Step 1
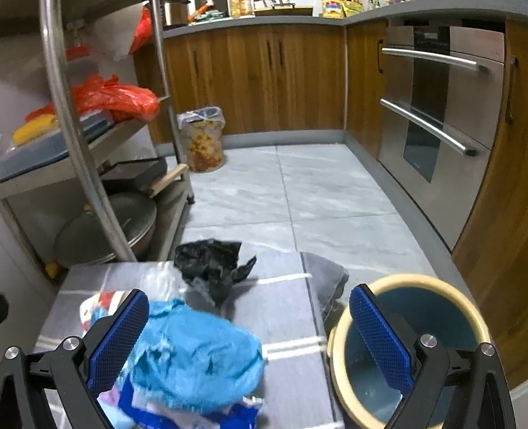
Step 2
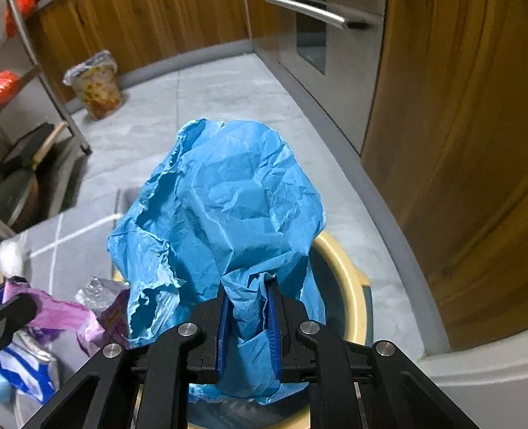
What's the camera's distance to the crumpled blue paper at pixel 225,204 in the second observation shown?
0.122 m

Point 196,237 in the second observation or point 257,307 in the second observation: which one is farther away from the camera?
point 196,237 in the second observation

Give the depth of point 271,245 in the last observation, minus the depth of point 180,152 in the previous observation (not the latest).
-0.782 m

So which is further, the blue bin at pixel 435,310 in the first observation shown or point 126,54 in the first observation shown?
point 126,54 in the first observation shown

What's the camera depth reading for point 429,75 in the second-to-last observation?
0.540 m

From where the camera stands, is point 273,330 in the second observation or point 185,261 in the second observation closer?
point 273,330 in the second observation

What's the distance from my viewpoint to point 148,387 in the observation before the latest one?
0.180 m

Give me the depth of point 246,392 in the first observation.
0.205 m

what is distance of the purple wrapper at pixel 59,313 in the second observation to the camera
0.098 m

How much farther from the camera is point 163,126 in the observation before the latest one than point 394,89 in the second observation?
1.069 m

